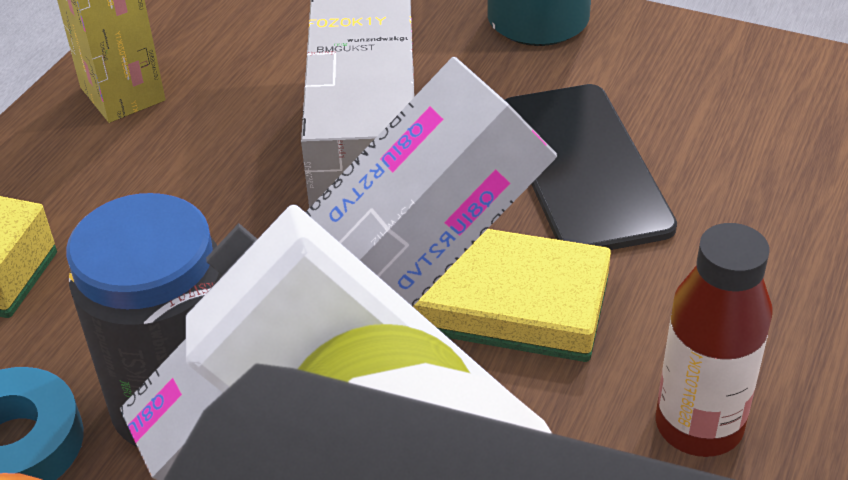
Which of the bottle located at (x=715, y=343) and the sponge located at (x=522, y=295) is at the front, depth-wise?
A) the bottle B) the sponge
A

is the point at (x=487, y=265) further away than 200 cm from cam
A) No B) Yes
A

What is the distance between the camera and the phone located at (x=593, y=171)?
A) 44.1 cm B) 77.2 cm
B

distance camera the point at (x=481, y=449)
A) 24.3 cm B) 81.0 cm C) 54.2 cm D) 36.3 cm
A

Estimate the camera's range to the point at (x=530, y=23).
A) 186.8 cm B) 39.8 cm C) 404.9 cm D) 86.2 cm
D

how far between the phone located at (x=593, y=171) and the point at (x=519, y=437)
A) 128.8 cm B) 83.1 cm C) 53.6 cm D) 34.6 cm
C

